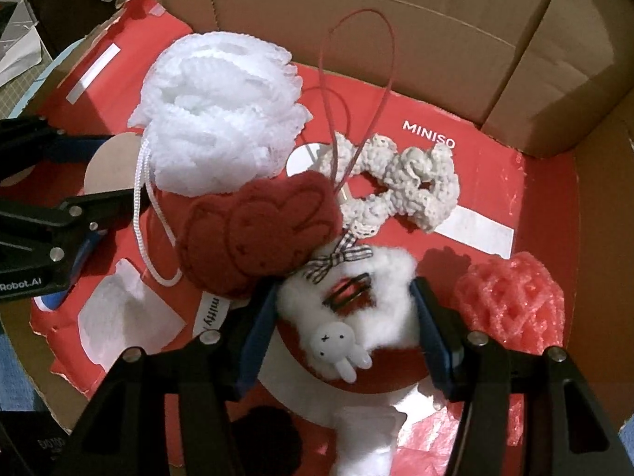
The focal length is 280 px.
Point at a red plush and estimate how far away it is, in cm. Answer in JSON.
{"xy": [264, 229], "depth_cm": 10.3}
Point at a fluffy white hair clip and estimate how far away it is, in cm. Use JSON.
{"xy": [336, 344], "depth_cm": 9.1}
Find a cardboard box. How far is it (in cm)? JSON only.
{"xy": [516, 32], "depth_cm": 10.5}
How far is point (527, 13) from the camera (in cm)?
9.2
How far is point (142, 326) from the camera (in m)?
0.101
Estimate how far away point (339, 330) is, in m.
0.093
